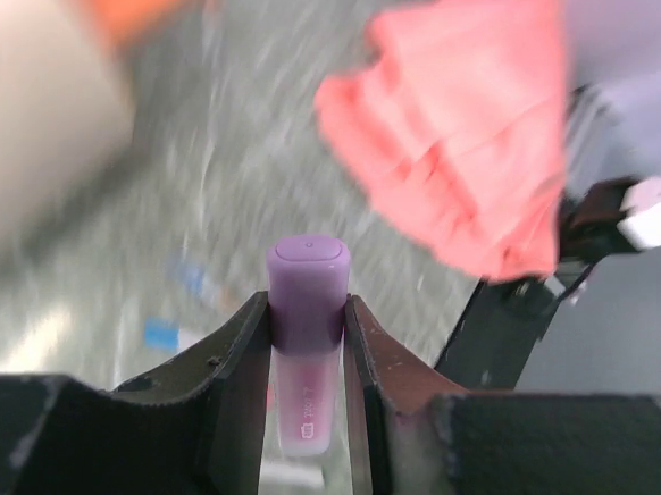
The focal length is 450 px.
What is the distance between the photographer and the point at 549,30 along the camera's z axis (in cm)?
62.7

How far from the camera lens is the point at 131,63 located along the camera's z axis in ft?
1.404

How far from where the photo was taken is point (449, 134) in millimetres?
530

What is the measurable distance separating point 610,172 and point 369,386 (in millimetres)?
804

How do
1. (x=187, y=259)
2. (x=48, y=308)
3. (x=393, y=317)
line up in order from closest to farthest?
1. (x=48, y=308)
2. (x=187, y=259)
3. (x=393, y=317)

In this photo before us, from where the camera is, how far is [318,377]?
151 millimetres

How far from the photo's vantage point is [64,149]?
9.41 inches

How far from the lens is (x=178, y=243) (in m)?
0.426

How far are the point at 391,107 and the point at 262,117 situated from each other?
15.3cm

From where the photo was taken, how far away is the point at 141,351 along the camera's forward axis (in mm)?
400

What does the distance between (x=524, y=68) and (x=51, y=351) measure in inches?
23.51

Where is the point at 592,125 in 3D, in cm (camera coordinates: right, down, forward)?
(42.3, -19.7, 71.5)

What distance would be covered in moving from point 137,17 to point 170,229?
220mm

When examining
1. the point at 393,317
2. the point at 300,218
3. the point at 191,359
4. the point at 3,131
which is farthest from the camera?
the point at 393,317

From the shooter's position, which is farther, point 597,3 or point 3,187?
point 597,3

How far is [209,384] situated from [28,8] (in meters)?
0.203

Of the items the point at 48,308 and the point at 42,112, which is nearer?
the point at 42,112

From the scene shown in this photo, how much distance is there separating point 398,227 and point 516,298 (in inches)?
7.52

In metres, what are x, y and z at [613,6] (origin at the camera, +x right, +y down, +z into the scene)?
(0.390, -0.332, 0.609)

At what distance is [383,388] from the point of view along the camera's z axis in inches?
2.82

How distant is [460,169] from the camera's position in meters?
0.531

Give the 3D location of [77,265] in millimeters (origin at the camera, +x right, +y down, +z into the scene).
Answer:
(-223, 15, 387)

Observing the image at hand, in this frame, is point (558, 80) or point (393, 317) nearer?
point (393, 317)
